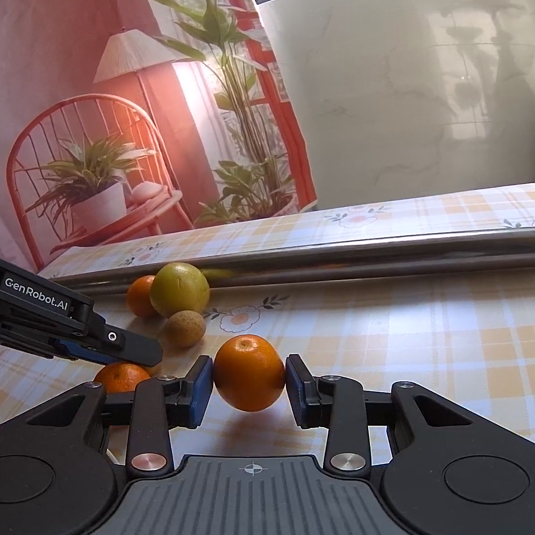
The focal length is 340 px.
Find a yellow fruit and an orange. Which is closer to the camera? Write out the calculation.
Yellow fruit: at (180, 286), depth ≈ 24.6 cm
Orange: at (248, 374), depth ≈ 12.9 cm
Comparison: 12.9 < 24.6
Closer to the camera: orange
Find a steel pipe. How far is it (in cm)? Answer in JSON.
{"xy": [331, 266], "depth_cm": 23.5}
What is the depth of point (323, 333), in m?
0.207
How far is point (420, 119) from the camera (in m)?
1.015
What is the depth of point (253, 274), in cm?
26.4
